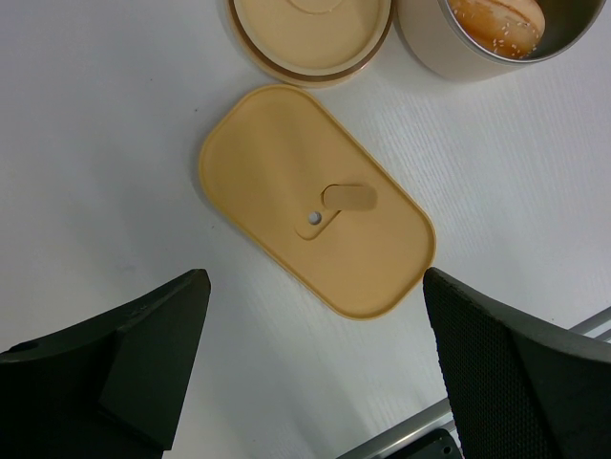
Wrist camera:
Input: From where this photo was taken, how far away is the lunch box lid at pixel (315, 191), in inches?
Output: The depth is 10.7 inches.
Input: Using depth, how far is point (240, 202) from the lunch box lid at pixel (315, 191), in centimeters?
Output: My estimate is 5.5 centimeters.
